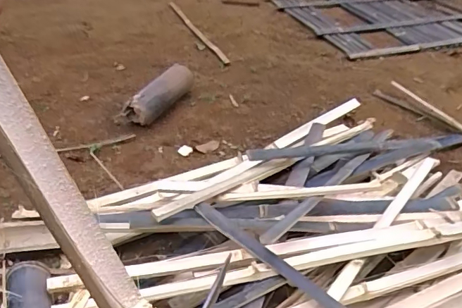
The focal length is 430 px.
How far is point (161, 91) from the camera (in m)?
1.48
